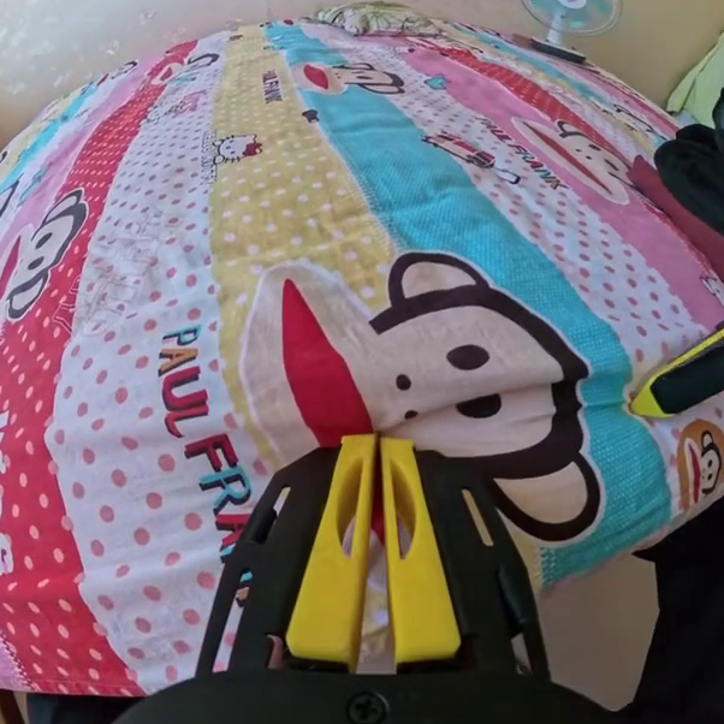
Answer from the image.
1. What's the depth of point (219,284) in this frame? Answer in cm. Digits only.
20.0
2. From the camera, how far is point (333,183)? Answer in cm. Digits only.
26.2
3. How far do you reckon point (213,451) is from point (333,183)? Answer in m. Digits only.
0.222
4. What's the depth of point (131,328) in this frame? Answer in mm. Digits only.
185
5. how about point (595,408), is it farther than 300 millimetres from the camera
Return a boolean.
false
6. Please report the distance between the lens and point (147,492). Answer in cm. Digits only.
13.4
